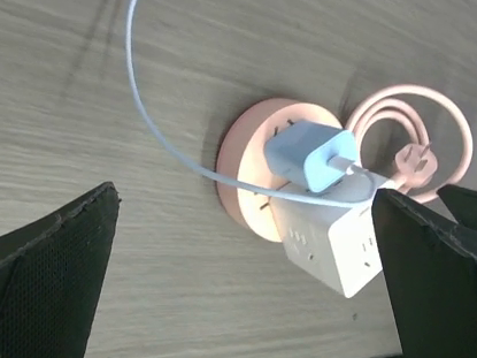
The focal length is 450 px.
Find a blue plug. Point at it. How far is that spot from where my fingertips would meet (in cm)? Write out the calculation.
Where the fingertips would meet: at (248, 190), depth ≈ 14.9 cm
Blue plug: at (299, 152), depth ≈ 27.8 cm
Ahead = object depth - fingertip depth = 27.8 - 14.9 = 12.9 cm
Right of the fingertips ≈ 2.8 cm
Down from the fingertips ≈ -0.7 cm
Total distance = √(ahead² + right² + down²) = √(12.9² + 2.8² + (-0.7)²) = 13.2 cm
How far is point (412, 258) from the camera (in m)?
0.112
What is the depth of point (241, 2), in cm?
30.3
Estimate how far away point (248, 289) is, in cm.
35.3
